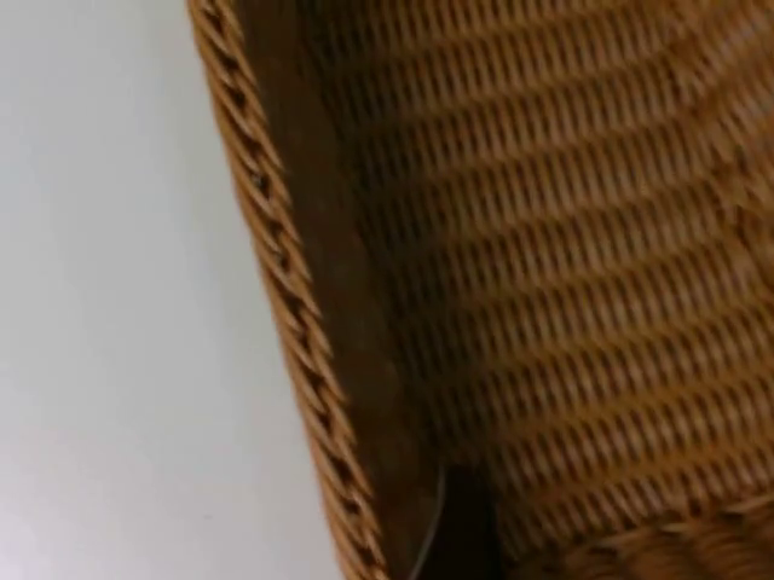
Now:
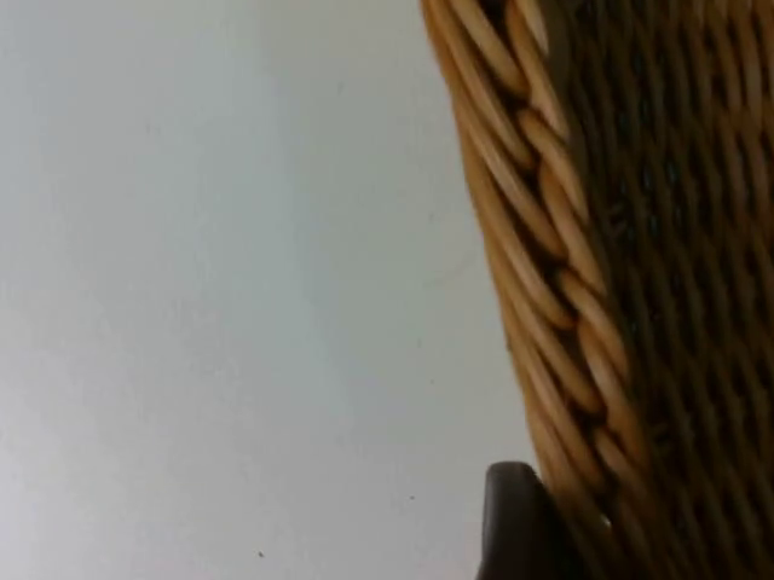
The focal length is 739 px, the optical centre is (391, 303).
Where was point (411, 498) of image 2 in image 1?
[292, 467]
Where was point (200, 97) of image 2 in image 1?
[168, 229]
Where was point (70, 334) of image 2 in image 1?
[87, 370]
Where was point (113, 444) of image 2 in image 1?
[109, 437]
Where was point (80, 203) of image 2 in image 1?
[96, 293]
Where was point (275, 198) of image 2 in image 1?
[211, 285]
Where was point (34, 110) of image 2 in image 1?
[72, 240]
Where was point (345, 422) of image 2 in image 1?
[251, 420]
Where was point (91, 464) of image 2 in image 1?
[95, 450]
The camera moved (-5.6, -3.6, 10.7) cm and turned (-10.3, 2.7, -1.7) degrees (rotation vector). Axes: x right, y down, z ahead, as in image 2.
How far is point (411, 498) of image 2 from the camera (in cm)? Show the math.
In image 1: (292, 467)
Lens distortion: small
With the camera's turn undone = (292, 467) rotated by (10.3, -2.7, 1.7) degrees = (256, 329)
Disparity in y = 329 − 498 = -169 px
Pixels from centre = 329 − 303 = 26 px
Depth = (focal length × move down − pixels from centre × move ahead) ÷ disparity = (739 × (-3.6) − 26 × 10.7) ÷ (-169) = (-2660.4 − 278.2) ÷ (-169) = -2938.6 ÷ (-169) = 17.4 cm
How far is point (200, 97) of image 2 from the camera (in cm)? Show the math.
In image 1: (168, 229)
Lens distortion: small
With the camera's turn undone = (168, 229) rotated by (10.3, -2.7, 1.7) degrees = (125, 81)
Disparity in x = 125 − 200 = -75 px
Pixels from centre = 125 − 391 = -266 px
Depth = (focal length × move right − pixels from centre × move ahead) ÷ disparity = (739 × (-5.6) − (-266) × 10.7) ÷ (-75) = (-4138.4 − (-2846.2)) ÷ (-75) = -1292.2 ÷ (-75) = 17.2 cm
